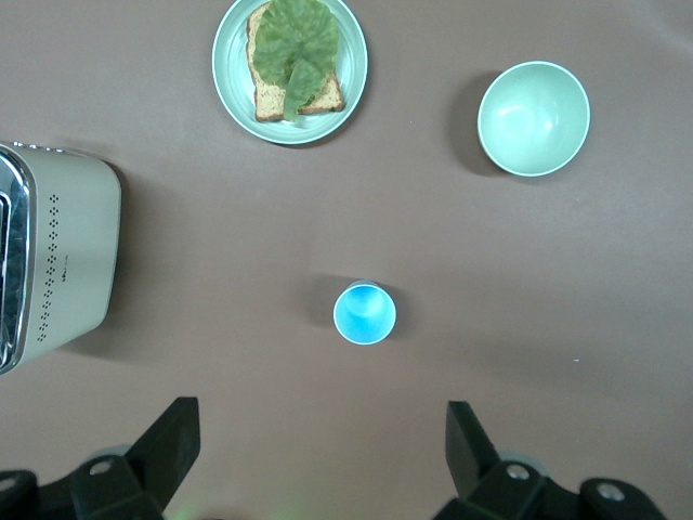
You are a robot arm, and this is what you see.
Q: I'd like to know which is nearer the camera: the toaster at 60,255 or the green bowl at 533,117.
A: the toaster
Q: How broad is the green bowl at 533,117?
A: 0.138m
